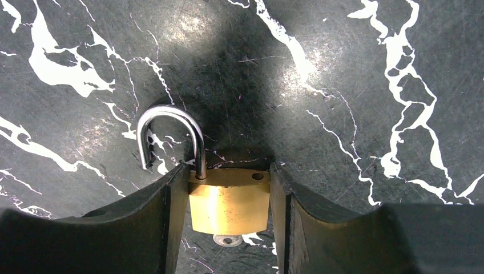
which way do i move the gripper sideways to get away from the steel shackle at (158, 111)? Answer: Right
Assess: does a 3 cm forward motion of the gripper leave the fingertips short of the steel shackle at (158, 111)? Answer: Nope
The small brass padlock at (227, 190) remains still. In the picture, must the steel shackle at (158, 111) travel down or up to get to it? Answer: Down
